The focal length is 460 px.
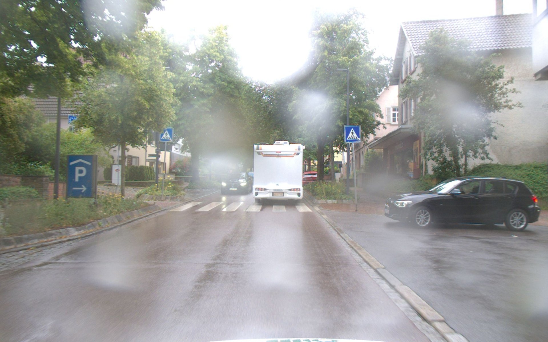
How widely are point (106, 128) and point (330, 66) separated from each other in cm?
1295

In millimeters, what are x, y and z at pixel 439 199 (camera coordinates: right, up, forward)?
(4432, -809, 12724)

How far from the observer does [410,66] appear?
1164 inches

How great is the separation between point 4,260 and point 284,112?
2270 centimetres

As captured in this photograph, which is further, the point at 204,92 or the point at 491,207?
the point at 204,92

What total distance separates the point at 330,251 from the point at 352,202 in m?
13.8

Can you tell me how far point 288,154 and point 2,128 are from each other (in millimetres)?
11065

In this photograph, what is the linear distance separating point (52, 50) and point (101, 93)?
16.7 feet

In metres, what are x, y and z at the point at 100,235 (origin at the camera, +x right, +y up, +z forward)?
(-4.22, -1.52, 10.91)

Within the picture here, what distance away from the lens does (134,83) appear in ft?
51.8

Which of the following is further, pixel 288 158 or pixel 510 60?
pixel 510 60

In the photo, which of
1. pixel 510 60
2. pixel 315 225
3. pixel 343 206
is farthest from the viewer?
pixel 510 60

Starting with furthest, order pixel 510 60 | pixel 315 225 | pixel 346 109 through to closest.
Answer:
1. pixel 510 60
2. pixel 346 109
3. pixel 315 225

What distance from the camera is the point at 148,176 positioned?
4143 cm

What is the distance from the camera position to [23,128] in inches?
698

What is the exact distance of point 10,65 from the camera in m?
11.0

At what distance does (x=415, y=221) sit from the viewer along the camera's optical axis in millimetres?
12756

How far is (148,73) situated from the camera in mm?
16340

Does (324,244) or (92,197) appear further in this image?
(92,197)

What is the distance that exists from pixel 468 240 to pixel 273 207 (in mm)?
10430

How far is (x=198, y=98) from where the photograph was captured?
32.0 m

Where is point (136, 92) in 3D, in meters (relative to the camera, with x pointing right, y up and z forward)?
(-4.93, 2.50, 16.01)

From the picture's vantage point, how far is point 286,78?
29.3 m
